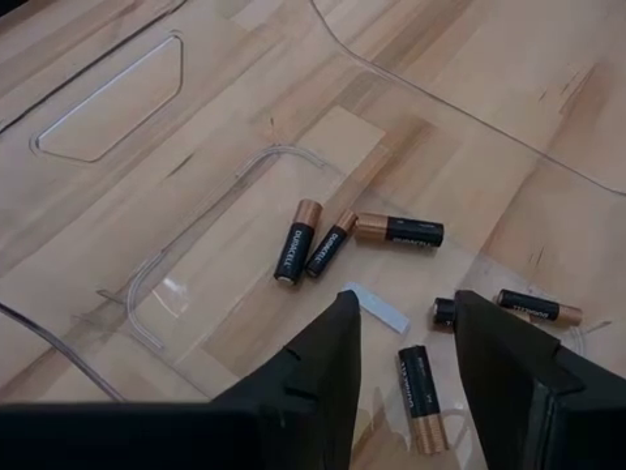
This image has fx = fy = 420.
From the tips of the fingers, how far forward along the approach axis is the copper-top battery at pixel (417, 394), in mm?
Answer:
71 mm
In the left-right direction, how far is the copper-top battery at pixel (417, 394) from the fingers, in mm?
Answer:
17 mm to the right
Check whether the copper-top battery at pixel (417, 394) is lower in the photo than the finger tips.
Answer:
yes
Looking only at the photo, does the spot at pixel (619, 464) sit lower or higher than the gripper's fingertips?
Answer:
lower
